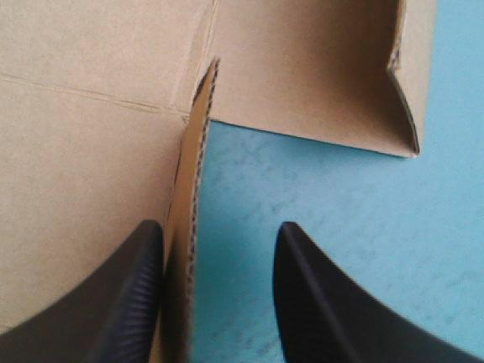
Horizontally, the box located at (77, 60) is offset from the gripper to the left.
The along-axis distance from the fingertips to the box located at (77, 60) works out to 9.0cm.
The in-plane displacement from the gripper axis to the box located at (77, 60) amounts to 6.5cm to the left and 4.0cm up.
